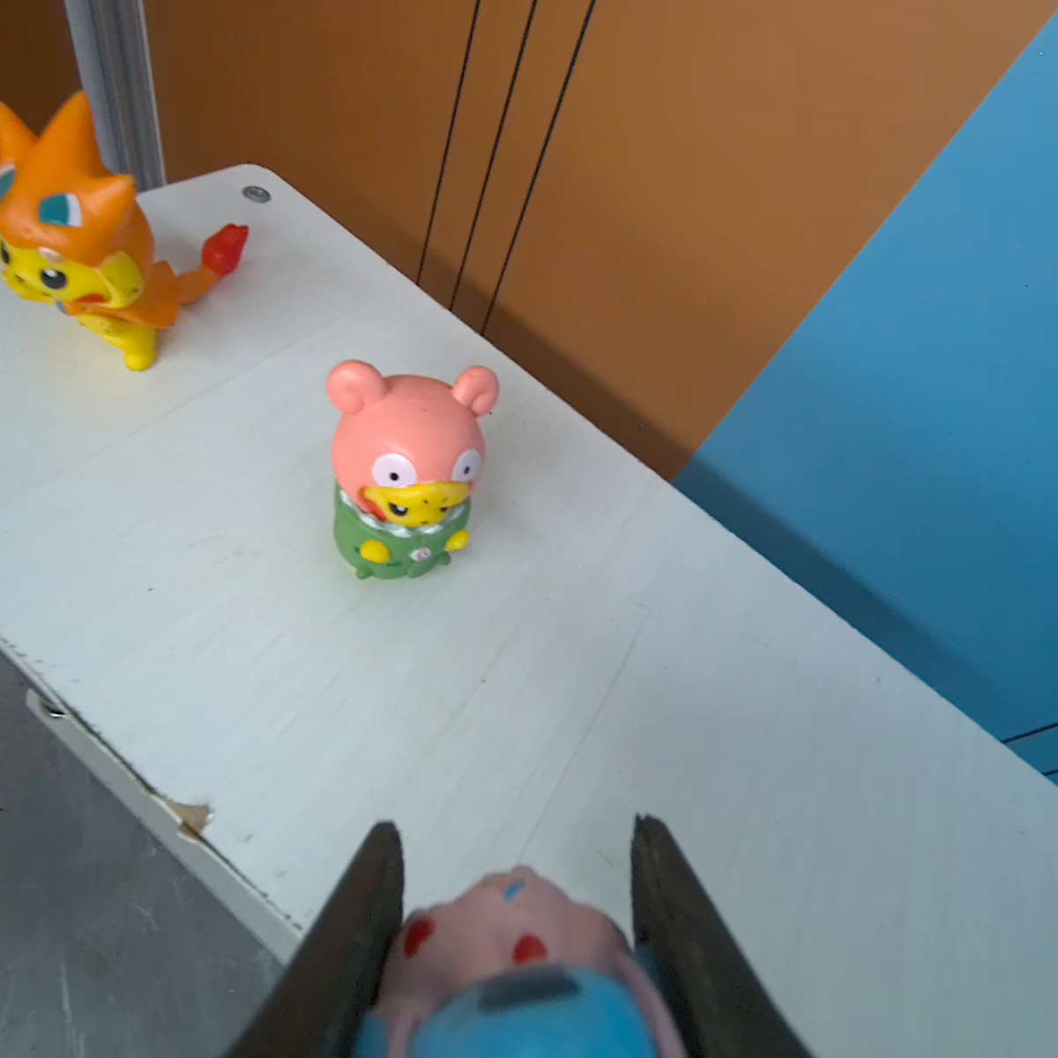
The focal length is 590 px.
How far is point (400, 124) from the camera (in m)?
0.448
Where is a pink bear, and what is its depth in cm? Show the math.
Position in the image: (409, 438)
Edges: (334, 468), (480, 475)
Apparent span = sqrt((480 - 334)^2 + (475 - 468)^2) = 146 px
Actual span ≈ 3.8 cm
Distance from the camera = focal length * actual span / apparent span = 590 * 3.8 / 146 = 15.4 cm
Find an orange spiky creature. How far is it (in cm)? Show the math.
Position in the image: (74, 240)
Edges: (24, 297), (124, 175)
Apparent span = sqrt((124 - 24)^2 + (297 - 175)^2) = 158 px
Actual span ≈ 4.5 cm
Distance from the camera = focal length * actual span / apparent span = 590 * 4.5 / 158 = 16.8 cm
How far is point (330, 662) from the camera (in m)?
0.171
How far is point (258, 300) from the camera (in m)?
0.239
